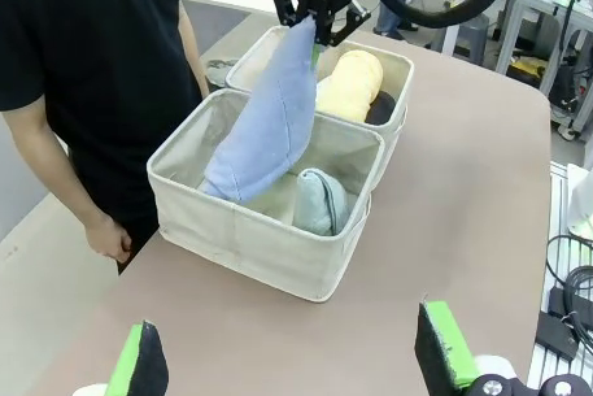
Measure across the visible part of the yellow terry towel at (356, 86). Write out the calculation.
Actual size ≈ 8.8 cm
Opposite edges: (328, 77), (378, 93)
Size in the image = √((378 - 328)² + (93 - 77)²) = 52 px
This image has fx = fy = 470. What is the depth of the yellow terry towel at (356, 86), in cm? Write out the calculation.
Distance = focal length × actual size / size in the image = 470 × 8.8 / 52 = 79.5 cm
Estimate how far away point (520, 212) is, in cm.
72.7
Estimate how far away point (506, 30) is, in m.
2.045
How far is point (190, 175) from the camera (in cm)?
72.9
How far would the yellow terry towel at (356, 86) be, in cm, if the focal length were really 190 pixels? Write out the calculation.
Distance = focal length × actual size / size in the image = 190 × 8.8 / 52 = 32.2 cm
